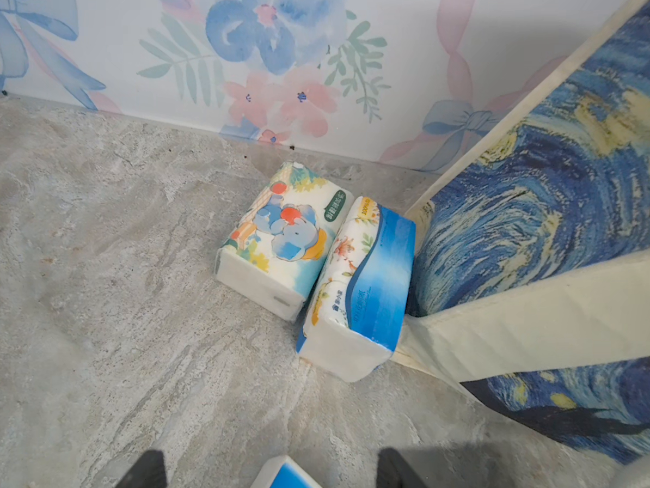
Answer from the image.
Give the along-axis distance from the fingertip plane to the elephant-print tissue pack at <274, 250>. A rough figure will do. The elephant-print tissue pack at <274, 250> is 24 centimeters ahead.
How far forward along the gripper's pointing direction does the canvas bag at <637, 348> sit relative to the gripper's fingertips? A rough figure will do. 9 centimeters or so.
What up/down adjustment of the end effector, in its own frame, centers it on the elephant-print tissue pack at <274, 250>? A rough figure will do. The up/down offset of the elephant-print tissue pack at <274, 250> from the tool axis, in the gripper's frame, is 6 centimeters down.
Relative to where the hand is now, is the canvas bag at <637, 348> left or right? Confirmed: right.
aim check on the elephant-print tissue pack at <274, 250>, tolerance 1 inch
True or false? False.
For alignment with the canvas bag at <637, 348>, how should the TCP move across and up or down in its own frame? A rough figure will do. To center the canvas bag at <637, 348> on the tool axis, the gripper moves 20 centimeters right and 4 centimeters down.
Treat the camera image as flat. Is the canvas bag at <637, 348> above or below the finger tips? The canvas bag at <637, 348> appears above the finger tips in the camera image.
